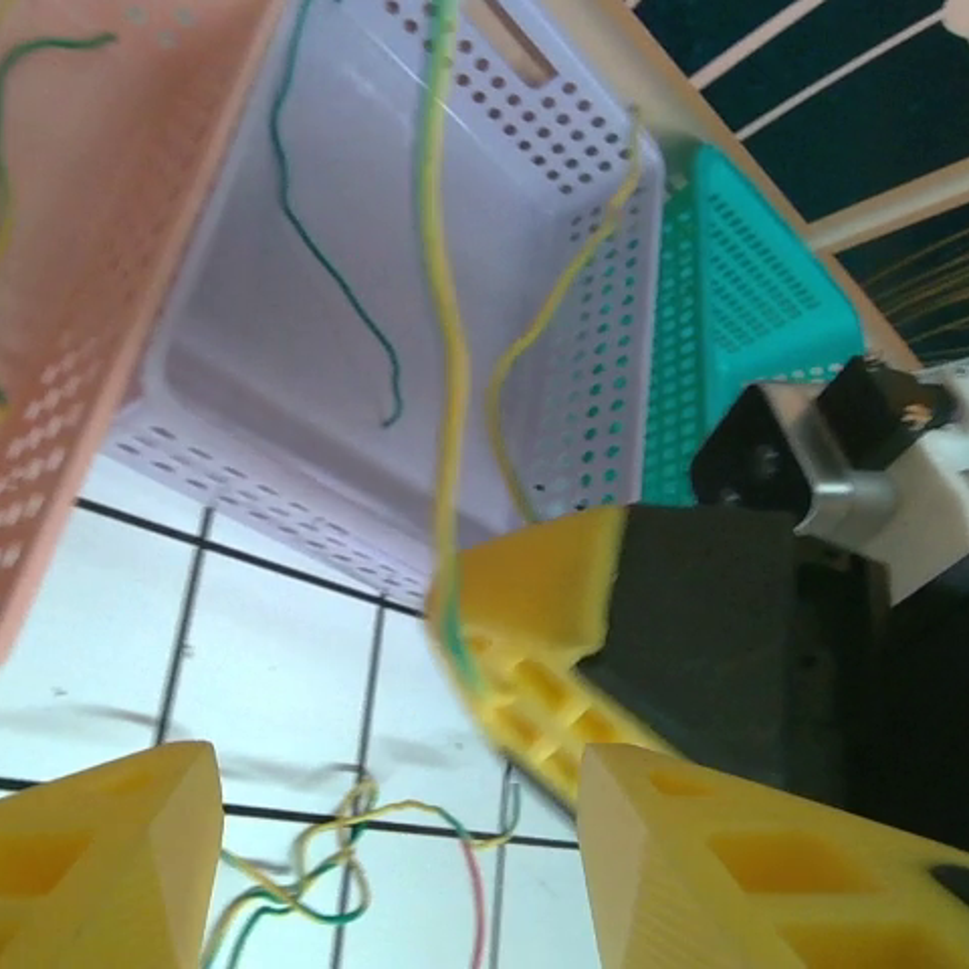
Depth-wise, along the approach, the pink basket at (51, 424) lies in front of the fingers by 6.3 in.
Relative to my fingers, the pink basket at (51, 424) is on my left.
